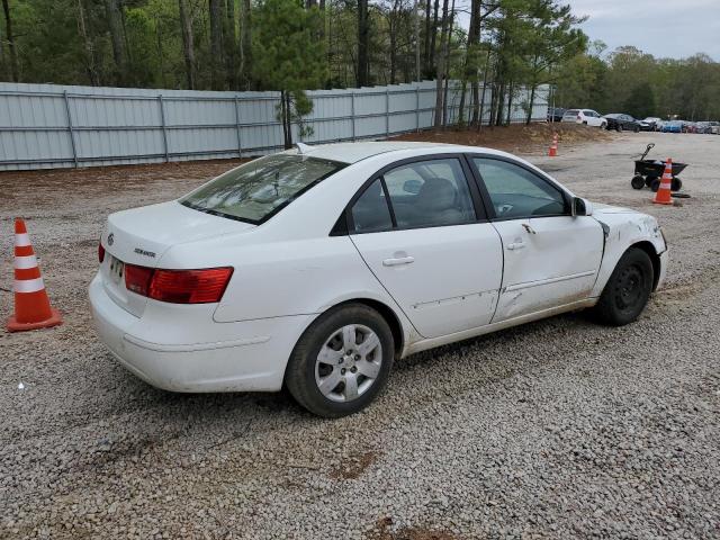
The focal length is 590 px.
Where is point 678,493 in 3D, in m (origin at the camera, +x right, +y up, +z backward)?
(1.55, -1.08, -2.85)

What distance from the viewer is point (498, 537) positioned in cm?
256

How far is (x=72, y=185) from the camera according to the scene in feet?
47.3

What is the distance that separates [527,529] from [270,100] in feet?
69.2

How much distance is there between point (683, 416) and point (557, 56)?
1233 inches

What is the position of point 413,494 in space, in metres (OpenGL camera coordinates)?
(0.26, -1.08, -2.83)

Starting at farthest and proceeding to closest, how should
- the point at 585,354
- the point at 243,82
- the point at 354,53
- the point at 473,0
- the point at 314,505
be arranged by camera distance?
the point at 354,53, the point at 473,0, the point at 243,82, the point at 585,354, the point at 314,505

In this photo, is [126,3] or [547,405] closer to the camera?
[547,405]

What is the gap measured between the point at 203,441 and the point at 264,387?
48 centimetres

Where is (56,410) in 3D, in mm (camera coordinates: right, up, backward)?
(-1838, -849, -3561)

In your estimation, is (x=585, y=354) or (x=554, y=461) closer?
(x=554, y=461)

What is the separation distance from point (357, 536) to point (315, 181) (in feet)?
6.38

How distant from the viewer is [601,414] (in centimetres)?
357

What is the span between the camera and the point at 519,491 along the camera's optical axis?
113 inches

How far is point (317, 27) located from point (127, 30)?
22143mm

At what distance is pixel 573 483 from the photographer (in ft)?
9.60

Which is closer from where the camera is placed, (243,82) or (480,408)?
(480,408)

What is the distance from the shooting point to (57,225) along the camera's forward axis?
938 centimetres

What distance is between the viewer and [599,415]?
3.56 m

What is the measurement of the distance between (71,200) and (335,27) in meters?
38.9

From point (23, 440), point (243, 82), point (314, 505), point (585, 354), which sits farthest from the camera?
point (243, 82)

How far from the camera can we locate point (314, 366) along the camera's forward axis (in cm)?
327

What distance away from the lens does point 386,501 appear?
278 cm
